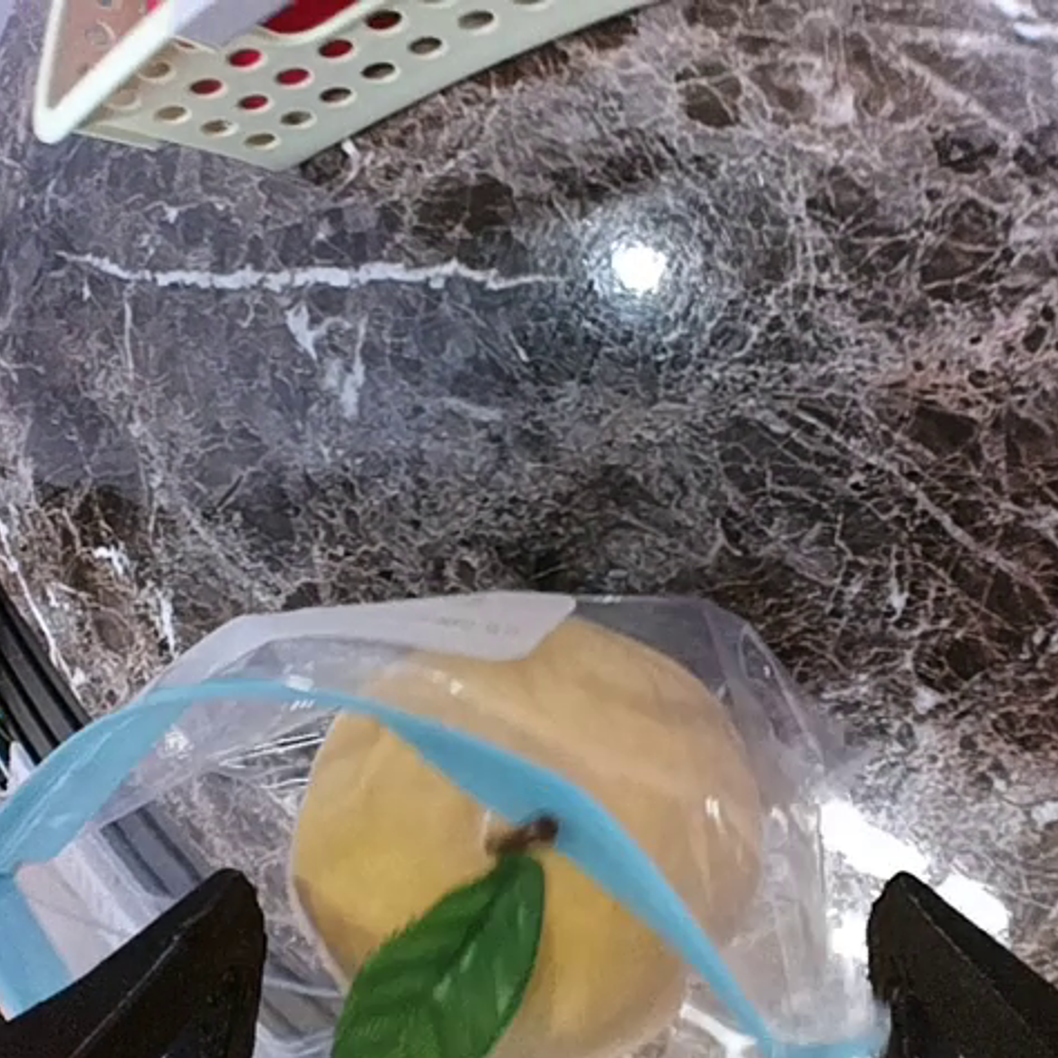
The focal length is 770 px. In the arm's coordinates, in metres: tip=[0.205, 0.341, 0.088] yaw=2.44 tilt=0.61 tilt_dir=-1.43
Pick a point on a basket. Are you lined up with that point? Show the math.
Basket: pixel (260, 83)
Where the gripper would land if lowered vertically: (567, 925)
Gap right in the picture ≈ -0.097 m
Gap up in the picture ≈ 0.159 m
Picture right, in the arm's axes = (cos(yaw), sin(yaw)) = (cos(2.44), sin(2.44)) = (-0.764, 0.645)
Picture up, in the arm's axes = (-sin(yaw), cos(yaw)) = (-0.645, -0.764)
Move = gap right × picture right + gap up × picture up = -0.097 × (-0.764, 0.645) + 0.159 × (-0.645, -0.764) = (-0.028, -0.184) m
New position = tip + move = (0.205, 0.341) + (-0.028, -0.184) = (0.177, 0.157) m
Length of the move = √((-0.028)² + (-0.184)²) = 0.186 m
Lined up (within 0.02 m)? 0.186 ≥ 0.02, so no
